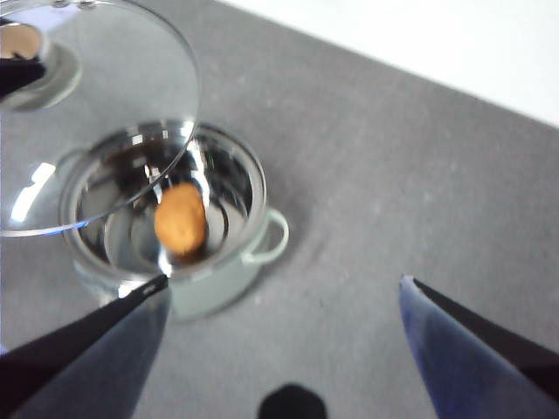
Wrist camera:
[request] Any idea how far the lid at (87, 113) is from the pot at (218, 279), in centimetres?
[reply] 45.5 centimetres
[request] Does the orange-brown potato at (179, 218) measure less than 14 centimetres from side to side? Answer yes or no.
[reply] yes
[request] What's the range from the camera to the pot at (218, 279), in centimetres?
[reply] 43.7 centimetres
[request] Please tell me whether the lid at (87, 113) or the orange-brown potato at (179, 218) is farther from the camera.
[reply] the lid
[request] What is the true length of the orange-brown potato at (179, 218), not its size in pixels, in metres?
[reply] 0.099 metres
